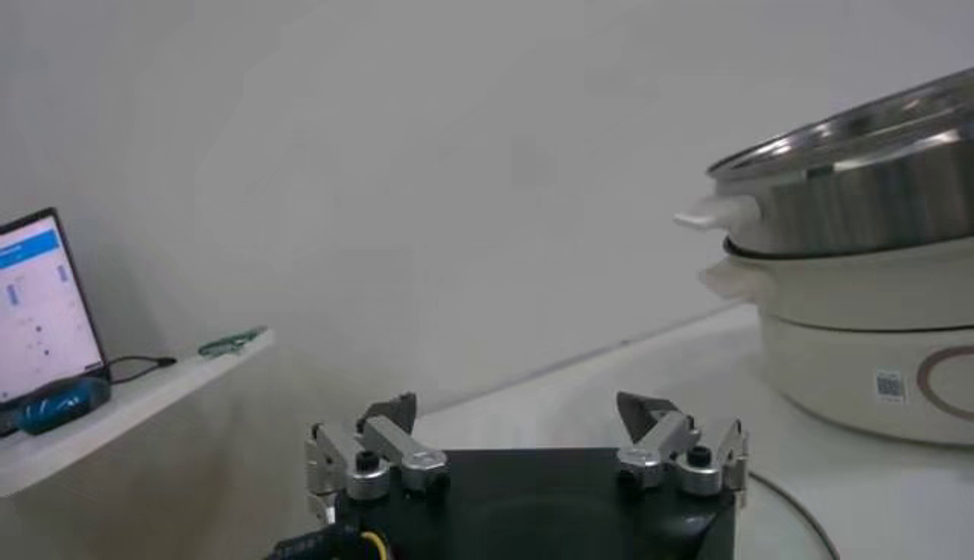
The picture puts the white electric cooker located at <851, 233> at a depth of 320 millimeters.
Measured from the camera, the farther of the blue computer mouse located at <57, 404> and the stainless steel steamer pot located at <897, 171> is the blue computer mouse.
